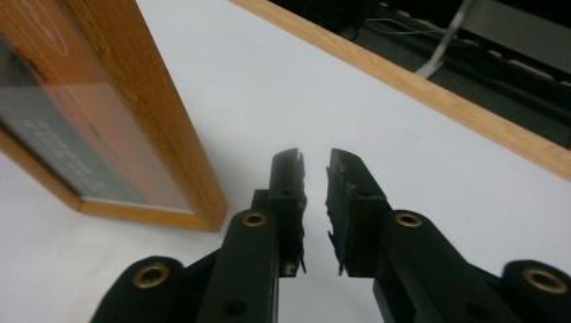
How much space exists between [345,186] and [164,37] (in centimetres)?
38.8

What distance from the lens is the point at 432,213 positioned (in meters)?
0.258

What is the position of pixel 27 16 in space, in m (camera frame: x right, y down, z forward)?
(-0.095, -0.054, 0.108)

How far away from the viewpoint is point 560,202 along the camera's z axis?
11.22 inches

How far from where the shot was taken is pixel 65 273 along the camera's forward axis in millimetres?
192

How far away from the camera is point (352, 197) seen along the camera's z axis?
76 mm

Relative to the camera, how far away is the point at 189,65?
35.2cm

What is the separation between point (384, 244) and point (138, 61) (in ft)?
0.381

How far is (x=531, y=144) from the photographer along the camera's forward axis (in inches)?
14.47

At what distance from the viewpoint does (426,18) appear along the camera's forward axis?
1942mm

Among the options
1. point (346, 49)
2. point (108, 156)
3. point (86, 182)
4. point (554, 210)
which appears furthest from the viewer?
point (346, 49)

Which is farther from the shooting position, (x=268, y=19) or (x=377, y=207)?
(x=268, y=19)

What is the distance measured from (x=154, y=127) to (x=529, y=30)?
1.836 meters

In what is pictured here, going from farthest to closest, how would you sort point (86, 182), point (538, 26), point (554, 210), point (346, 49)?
point (538, 26) → point (346, 49) → point (554, 210) → point (86, 182)

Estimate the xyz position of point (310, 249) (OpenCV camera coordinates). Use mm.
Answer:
(19, 68, 224)

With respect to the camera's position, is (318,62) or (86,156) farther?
(318,62)

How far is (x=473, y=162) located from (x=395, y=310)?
0.300 m

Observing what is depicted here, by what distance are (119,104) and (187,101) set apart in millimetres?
189

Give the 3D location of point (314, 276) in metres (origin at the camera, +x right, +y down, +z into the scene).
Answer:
(0.021, 0.084, 0.212)

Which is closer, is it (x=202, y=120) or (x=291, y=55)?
(x=202, y=120)

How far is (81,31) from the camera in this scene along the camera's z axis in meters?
0.105

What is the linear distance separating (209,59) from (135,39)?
261 millimetres

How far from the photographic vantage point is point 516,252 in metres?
0.244
